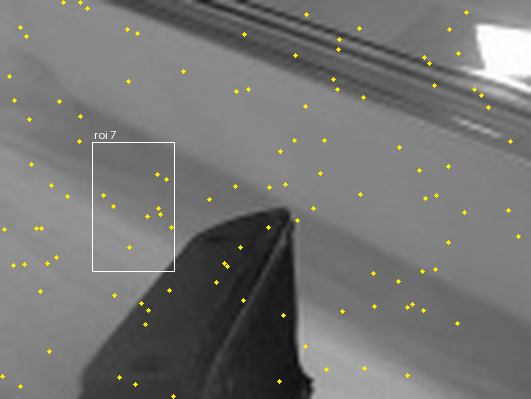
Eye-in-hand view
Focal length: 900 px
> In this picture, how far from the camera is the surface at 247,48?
223 millimeters
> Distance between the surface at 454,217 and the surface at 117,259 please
134 millimeters
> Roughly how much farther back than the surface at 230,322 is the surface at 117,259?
230 millimeters
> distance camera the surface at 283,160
269 millimeters
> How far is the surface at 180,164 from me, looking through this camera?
336 millimeters
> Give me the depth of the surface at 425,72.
190 millimeters
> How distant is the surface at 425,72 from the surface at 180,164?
159 millimeters
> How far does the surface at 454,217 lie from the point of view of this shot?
216 millimeters
